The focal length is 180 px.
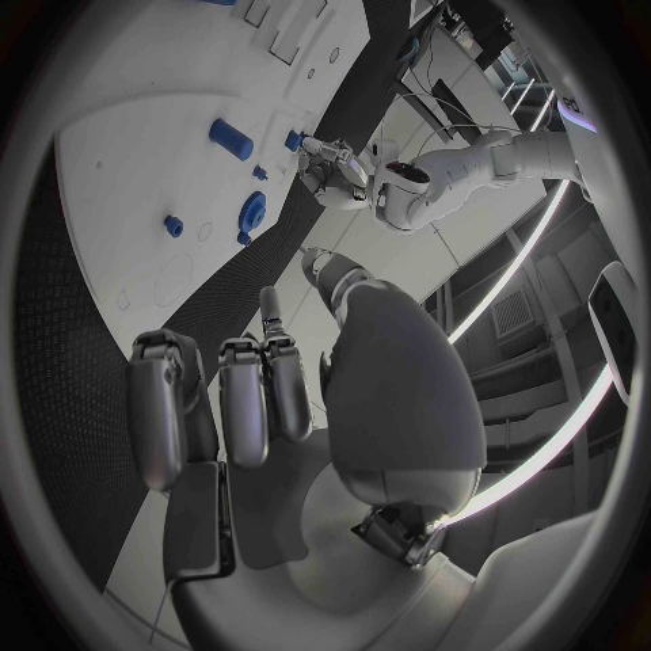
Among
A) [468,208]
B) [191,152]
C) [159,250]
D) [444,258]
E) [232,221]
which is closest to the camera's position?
[191,152]

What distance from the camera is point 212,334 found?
45.3 centimetres

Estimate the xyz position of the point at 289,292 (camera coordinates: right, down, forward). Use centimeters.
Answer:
(-26.7, -23.0, 159.9)

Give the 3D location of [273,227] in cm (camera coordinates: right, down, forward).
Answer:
(-12.9, -21.7, 47.3)

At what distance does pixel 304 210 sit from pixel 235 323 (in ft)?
1.503

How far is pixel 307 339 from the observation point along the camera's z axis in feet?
5.775

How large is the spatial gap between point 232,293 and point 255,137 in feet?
1.128

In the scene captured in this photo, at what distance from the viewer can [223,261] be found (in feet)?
0.952

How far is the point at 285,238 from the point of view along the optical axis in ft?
2.250

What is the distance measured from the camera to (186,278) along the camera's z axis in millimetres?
208

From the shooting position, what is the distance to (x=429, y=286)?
4.975 ft

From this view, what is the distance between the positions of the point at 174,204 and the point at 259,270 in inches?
19.25

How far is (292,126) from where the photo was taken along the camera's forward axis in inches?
8.50

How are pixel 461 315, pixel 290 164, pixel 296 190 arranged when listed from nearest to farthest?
pixel 290 164 < pixel 296 190 < pixel 461 315

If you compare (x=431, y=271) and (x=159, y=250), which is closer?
(x=159, y=250)

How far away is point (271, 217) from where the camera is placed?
1.307ft

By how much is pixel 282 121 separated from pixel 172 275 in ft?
0.709

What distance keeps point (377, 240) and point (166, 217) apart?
160.9 cm

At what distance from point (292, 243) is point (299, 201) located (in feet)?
1.088

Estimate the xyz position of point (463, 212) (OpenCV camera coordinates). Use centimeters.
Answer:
(114.1, -71.7, 108.6)

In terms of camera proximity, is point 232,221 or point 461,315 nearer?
point 232,221

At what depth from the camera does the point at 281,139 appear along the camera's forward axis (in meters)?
0.215

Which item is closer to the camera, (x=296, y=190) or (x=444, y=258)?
(x=296, y=190)
